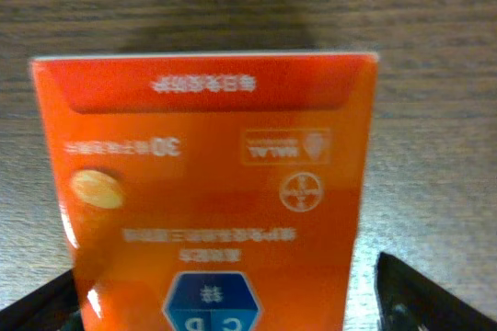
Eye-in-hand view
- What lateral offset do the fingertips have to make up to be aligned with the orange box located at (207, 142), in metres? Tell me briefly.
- Close to 0.004 m left.
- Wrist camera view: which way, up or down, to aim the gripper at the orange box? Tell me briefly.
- Go up to aim at the orange box.
